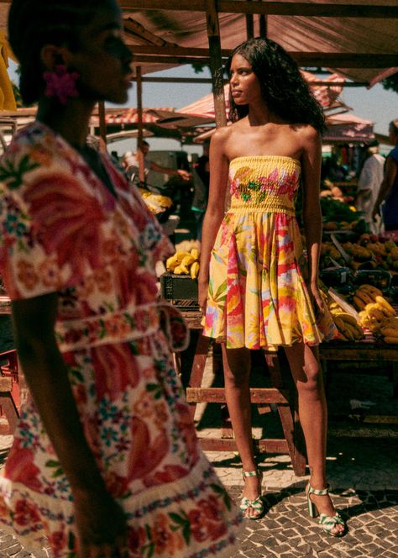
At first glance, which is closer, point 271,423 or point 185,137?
point 271,423

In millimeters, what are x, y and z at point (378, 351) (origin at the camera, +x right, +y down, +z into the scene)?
(1082, 438, 3979)

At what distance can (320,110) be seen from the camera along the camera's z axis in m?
3.42

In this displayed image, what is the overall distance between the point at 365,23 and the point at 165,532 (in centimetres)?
594

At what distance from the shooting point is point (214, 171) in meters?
3.50

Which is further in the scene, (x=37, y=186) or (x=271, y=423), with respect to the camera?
(x=271, y=423)

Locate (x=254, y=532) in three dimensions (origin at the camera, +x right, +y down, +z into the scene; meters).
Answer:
(0.29, 1.32, 3.43)

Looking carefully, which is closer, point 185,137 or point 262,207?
point 262,207

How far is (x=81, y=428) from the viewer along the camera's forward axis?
135cm

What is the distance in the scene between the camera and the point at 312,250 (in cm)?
343

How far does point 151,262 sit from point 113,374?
29 centimetres

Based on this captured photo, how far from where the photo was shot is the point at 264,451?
413 centimetres

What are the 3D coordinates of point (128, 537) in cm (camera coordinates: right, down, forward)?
(-15, 56, 143)

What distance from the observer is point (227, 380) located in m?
3.66

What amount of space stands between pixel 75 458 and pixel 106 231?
47 centimetres

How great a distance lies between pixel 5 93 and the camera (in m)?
4.97

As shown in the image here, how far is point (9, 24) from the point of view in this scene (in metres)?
1.45

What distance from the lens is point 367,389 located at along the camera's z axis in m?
5.75

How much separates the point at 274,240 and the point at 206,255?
408mm

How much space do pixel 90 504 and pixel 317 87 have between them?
10572 mm

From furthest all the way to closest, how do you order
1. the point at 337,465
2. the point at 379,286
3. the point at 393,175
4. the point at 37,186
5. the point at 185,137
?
the point at 185,137 > the point at 393,175 > the point at 379,286 > the point at 337,465 > the point at 37,186

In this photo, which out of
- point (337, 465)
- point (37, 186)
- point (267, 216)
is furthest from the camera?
point (337, 465)

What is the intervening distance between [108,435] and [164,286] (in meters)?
3.07
